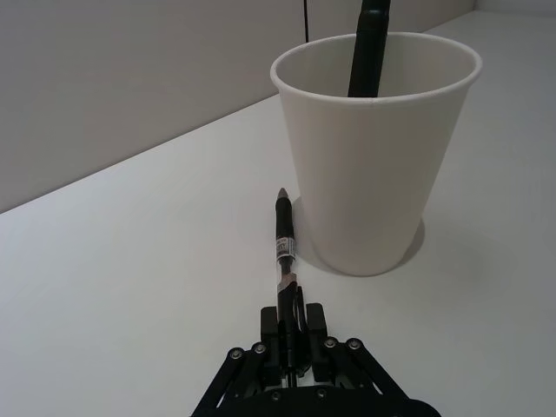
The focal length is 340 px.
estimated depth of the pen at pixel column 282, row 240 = 219 mm
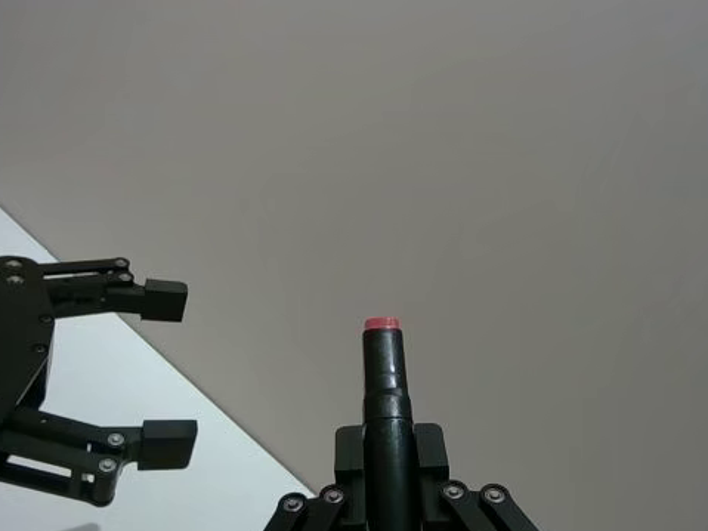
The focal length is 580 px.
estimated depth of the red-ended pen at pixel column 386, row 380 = 154 mm
